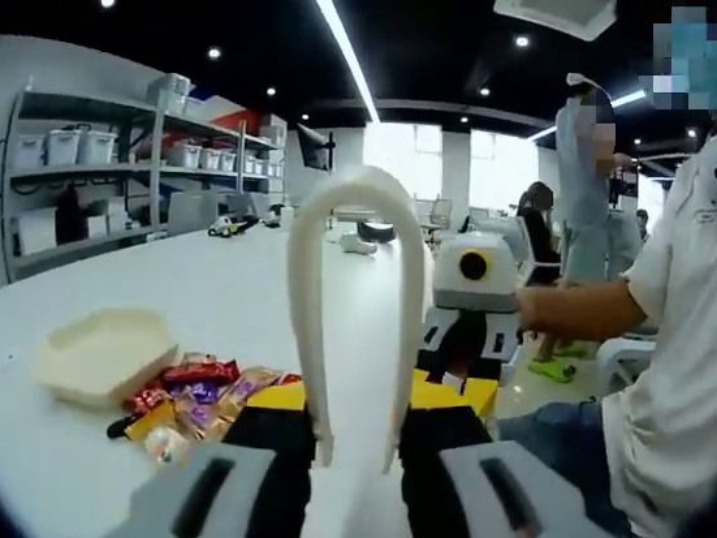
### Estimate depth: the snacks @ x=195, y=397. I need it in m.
Estimated at 0.192 m.

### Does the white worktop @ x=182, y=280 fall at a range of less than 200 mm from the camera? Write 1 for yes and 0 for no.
0

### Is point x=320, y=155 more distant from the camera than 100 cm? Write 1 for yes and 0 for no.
1

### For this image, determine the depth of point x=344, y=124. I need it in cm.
The depth is 552.0 cm.

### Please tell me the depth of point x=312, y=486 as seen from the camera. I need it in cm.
Close to 14.1 cm.

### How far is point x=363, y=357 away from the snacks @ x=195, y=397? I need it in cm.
About 19.1 cm.

